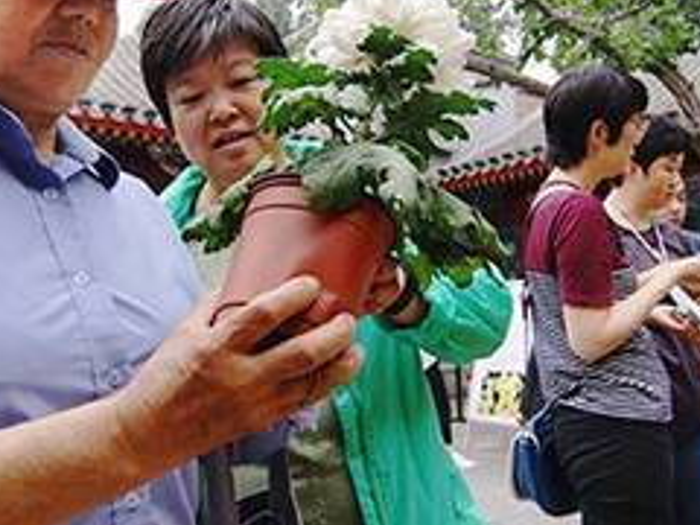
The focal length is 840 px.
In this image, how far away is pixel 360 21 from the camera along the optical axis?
0.97m

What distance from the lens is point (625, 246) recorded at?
2.38 m

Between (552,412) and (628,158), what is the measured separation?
68 cm

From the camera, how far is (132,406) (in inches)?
28.5

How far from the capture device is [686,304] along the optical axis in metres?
2.10

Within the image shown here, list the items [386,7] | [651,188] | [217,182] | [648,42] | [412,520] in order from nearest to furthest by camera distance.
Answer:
[386,7] → [412,520] → [217,182] → [651,188] → [648,42]

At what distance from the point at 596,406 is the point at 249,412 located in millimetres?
1369

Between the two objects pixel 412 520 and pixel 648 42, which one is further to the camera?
pixel 648 42

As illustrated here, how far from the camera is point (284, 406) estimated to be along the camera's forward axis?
76cm

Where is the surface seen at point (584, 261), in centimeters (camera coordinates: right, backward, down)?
(54, -193, -1)

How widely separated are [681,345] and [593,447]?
607mm

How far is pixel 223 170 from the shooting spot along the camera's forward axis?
5.29 feet

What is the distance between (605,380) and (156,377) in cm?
143

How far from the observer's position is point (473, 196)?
33.7ft

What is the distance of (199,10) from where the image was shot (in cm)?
163

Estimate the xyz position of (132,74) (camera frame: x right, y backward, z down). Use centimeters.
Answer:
(-236, -1144, -213)

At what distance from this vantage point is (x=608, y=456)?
1.86m

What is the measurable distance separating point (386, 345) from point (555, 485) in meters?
0.95

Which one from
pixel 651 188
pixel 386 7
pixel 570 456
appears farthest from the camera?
pixel 651 188

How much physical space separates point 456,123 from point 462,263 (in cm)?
17

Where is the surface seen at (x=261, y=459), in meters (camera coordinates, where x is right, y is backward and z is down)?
(-0.11, -1.12, 0.25)

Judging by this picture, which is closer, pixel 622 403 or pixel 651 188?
pixel 622 403

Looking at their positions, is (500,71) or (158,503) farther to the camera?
(500,71)
